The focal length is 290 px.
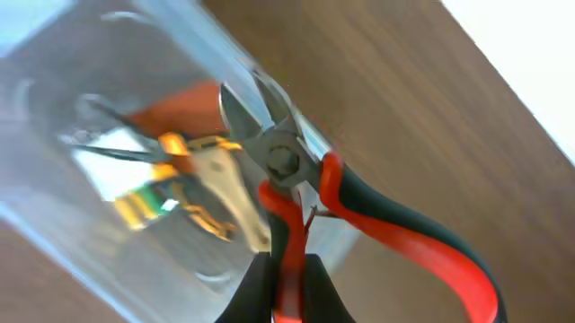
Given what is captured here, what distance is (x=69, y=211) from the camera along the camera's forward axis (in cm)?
27.9

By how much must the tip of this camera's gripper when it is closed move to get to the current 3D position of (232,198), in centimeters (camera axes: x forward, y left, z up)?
(19.2, 5.1, -0.3)

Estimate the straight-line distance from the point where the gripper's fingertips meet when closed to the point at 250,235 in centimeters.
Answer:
20.6

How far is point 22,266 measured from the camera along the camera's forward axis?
0.886 ft

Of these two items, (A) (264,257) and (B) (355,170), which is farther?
(B) (355,170)

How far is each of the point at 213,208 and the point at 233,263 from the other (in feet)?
0.232

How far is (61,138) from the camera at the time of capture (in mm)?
279

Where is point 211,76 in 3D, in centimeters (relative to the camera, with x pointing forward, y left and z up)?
(31.0, 7.8, 8.9)

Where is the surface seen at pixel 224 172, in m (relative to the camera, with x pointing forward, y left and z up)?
(0.285, 0.059, -0.012)

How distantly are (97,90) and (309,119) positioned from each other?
22.1cm

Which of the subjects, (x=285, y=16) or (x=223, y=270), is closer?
(x=223, y=270)

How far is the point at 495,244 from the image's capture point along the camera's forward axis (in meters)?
0.390

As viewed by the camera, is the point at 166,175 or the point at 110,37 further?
the point at 110,37

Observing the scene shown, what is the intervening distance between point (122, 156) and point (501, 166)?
0.464m

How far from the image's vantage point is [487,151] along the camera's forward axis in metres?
0.392

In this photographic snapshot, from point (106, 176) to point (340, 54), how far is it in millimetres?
282

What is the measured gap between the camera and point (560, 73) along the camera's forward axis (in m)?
0.344

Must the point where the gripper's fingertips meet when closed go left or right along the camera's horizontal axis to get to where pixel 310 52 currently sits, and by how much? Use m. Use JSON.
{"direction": "right", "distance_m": 0.030}

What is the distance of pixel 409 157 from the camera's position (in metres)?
0.365

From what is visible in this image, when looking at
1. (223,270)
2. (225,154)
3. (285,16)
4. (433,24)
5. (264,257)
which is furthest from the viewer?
(433,24)

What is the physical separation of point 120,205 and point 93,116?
0.093 m

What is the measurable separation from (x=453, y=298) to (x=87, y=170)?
1.477 feet

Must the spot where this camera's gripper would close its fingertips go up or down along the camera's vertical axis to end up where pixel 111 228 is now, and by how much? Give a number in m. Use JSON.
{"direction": "down", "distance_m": 0.033}

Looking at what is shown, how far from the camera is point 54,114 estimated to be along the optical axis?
278mm

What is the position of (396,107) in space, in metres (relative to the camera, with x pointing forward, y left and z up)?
(0.363, -0.140, 0.067)

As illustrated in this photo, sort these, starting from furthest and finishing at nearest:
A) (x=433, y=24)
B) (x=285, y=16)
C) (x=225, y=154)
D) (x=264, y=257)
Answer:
(x=433, y=24)
(x=285, y=16)
(x=225, y=154)
(x=264, y=257)

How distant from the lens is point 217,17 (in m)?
0.316
